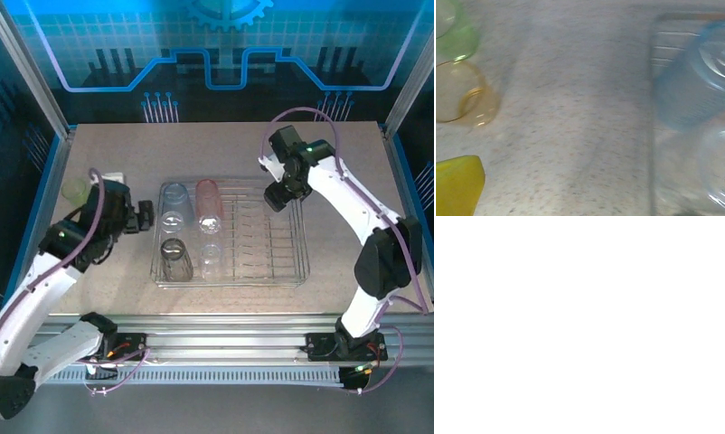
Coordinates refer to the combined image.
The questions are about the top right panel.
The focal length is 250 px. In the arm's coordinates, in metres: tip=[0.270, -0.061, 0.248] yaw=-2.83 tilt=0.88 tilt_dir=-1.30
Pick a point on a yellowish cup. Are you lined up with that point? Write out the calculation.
Yellowish cup: pixel (455, 93)
Spot straight below the gripper: (595, 181)
Error right in the image ≈ -0.196 m
Error up in the image ≈ 0.108 m
Image right, in the arm's axes = (cos(yaw), sin(yaw)) = (cos(-2.83), sin(-2.83)) = (-0.952, -0.307)
Image up, in the arm's axes = (-sin(yaw), cos(yaw)) = (0.307, -0.952)
Move = error right × image right + error up × image up = -0.196 × (-0.952, -0.307) + 0.108 × (0.307, -0.952) = (0.220, -0.043) m
Goal = tip + move = (0.270, -0.061) + (0.220, -0.043) = (0.490, -0.104) m
Distance to move = √(0.220² + (-0.043)²) = 0.224 m
Lined up (within 0.02 m)? 0.224 ≥ 0.02, so no
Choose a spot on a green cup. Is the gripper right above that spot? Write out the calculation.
Green cup: pixel (440, 24)
Spot straight below the gripper: (595, 181)
Error right in the image ≈ -0.229 m
Error up in the image ≈ 0.204 m
Image right, in the arm's axes = (cos(yaw), sin(yaw)) = (cos(-2.83), sin(-2.83)) = (-0.952, -0.307)
Image up, in the arm's axes = (-sin(yaw), cos(yaw)) = (0.307, -0.952)
Move = error right × image right + error up × image up = -0.229 × (-0.952, -0.307) + 0.204 × (0.307, -0.952) = (0.281, -0.124) m
Goal = tip + move = (0.270, -0.061) + (0.281, -0.124) = (0.551, -0.185) m
Distance to move = √(0.281² + (-0.124)²) = 0.307 m
Lined up (within 0.02 m)? 0.307 ≥ 0.02, so no
